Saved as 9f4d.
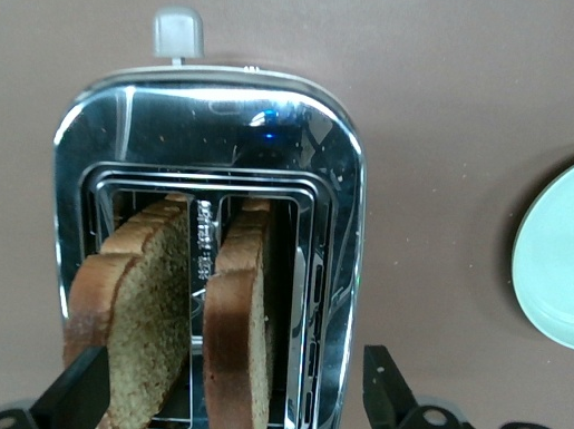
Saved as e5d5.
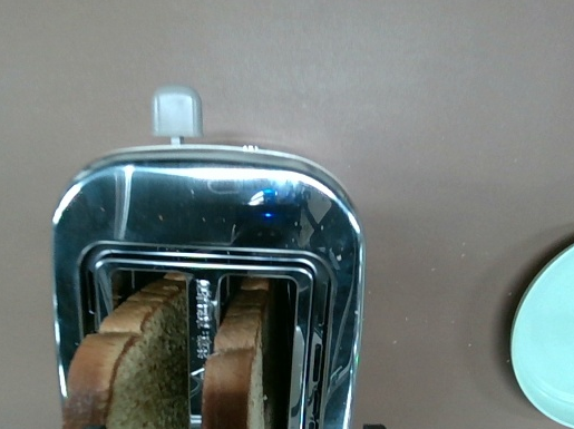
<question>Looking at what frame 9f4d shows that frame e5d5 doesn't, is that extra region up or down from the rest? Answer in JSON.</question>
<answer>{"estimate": "down"}</answer>
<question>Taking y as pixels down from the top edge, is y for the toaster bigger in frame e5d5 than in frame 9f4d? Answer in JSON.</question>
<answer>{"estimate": "yes"}</answer>
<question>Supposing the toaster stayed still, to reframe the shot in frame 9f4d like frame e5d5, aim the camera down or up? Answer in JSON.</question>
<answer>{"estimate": "up"}</answer>
